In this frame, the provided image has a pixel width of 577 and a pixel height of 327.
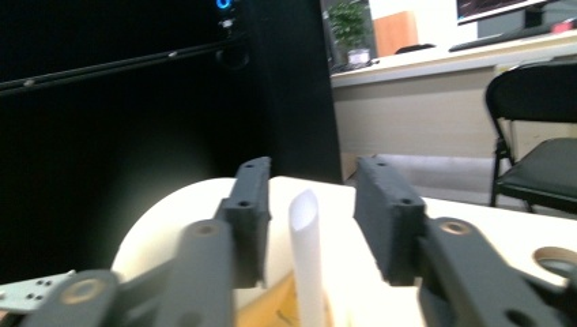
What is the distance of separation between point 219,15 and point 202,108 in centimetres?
52.0

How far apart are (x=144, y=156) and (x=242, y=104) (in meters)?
0.635

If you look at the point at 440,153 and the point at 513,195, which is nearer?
the point at 513,195

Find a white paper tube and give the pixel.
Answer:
(308,259)

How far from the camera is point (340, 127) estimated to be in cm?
184.6

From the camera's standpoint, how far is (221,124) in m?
1.640

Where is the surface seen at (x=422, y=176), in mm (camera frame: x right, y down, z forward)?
(748, 74, 1642)

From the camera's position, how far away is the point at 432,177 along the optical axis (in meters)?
1.602

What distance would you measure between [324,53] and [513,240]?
3.958ft

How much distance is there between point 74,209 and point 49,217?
80 mm

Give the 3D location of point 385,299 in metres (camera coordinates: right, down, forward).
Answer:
(0.109, 0.152, 0.330)

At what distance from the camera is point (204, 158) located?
158.0 centimetres

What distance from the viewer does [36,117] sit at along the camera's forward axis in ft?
3.491

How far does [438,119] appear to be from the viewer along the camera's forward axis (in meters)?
1.429

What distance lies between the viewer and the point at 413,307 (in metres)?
0.310

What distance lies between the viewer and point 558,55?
3.479 feet

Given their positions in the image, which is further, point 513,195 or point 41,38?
point 41,38
